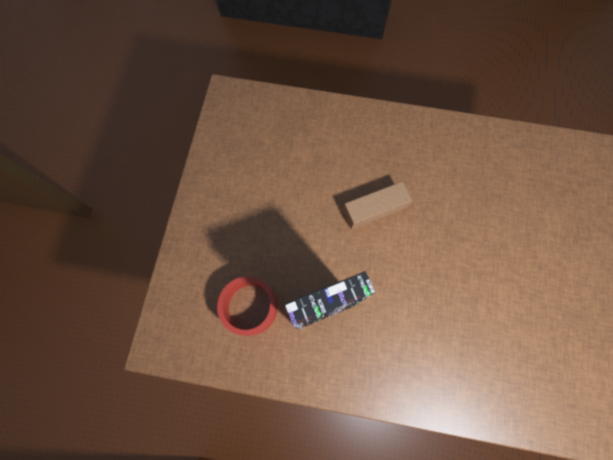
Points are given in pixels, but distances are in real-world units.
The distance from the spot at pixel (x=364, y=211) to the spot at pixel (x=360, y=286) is 23 cm.
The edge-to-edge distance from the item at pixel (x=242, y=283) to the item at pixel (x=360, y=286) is 3 cm.
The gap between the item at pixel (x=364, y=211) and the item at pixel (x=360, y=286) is 11 cm.
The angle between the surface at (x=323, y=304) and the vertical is 90 deg.
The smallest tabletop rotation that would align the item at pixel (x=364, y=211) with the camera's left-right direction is 22 deg.
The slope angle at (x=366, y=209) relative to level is 0 deg.
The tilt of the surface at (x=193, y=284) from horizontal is 0 deg.
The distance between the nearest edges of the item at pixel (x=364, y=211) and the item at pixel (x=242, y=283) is 18 cm.
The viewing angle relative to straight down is 16 deg.
